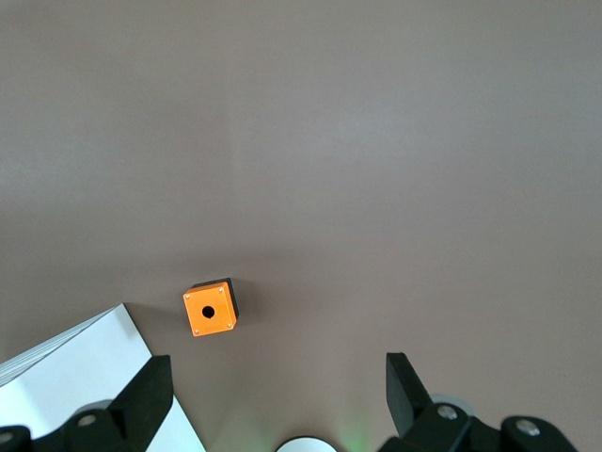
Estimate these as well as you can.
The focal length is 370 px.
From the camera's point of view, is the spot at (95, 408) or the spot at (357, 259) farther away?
spot at (357, 259)

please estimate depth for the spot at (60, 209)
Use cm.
66.2

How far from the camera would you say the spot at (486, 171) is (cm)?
64.9

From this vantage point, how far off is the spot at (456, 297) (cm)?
68.1

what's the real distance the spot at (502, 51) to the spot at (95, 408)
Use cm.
74.5

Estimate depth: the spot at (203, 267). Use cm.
67.6

